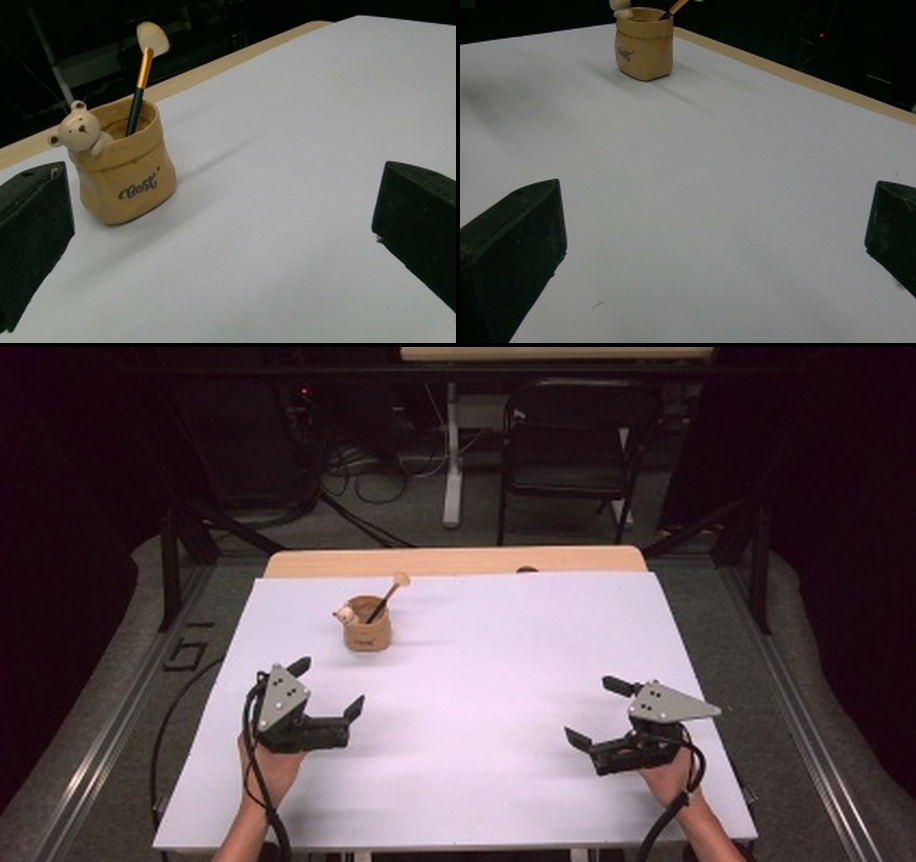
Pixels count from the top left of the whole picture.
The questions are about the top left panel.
- dist the pot near x=121, y=172 to point x=27, y=126: 67.6 in
- point x=160, y=96 depth: 17.6 in
- point x=318, y=267 camera distance: 8.0 in
- distance from camera to the pot near x=121, y=172: 8.7 in
- point x=25, y=29 z distance from camera: 55.5 in
- point x=27, y=126 distance to camera: 62.4 in
